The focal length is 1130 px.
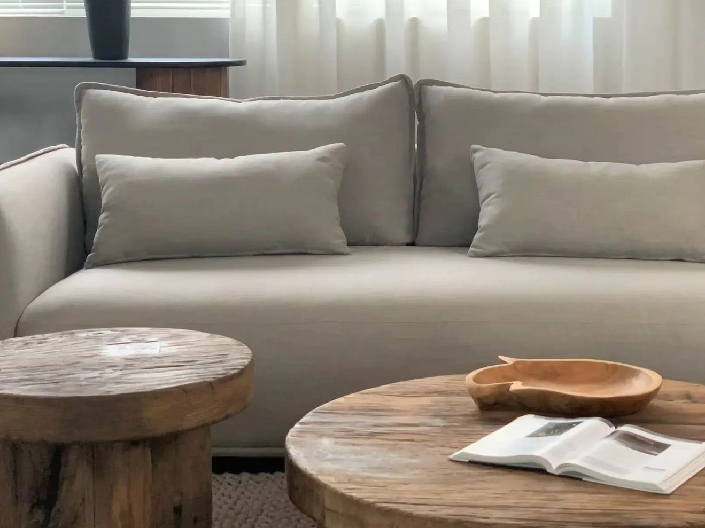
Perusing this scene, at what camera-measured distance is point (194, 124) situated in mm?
2909

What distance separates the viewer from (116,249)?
2.69 m

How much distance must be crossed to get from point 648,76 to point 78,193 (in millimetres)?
1971

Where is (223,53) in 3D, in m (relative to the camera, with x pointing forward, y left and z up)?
(4.05, 0.46, 0.75)

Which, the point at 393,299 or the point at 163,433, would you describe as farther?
the point at 393,299

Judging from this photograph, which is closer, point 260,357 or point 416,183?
point 260,357

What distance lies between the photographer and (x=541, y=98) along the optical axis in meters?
2.95

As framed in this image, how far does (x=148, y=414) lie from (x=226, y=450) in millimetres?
826

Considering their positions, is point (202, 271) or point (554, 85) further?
point (554, 85)

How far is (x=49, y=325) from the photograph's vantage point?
2.38m

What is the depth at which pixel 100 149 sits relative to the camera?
9.50 ft

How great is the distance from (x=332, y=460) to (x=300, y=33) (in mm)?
2548

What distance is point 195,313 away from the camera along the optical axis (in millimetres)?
2366

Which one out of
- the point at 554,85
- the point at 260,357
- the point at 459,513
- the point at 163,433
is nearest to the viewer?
the point at 459,513

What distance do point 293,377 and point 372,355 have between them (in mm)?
171

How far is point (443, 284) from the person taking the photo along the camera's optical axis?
2.42 meters

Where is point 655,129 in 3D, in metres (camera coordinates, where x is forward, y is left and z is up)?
(2.85, -0.77, 0.34)

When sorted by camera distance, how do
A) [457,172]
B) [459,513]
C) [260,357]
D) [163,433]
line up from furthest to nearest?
1. [457,172]
2. [260,357]
3. [163,433]
4. [459,513]

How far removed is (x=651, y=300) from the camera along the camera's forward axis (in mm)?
2343

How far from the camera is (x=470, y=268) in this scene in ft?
8.39

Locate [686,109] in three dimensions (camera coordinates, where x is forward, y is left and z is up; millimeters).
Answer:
(2867, -860, 399)

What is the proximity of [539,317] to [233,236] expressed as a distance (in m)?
0.78

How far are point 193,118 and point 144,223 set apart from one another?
0.37 m
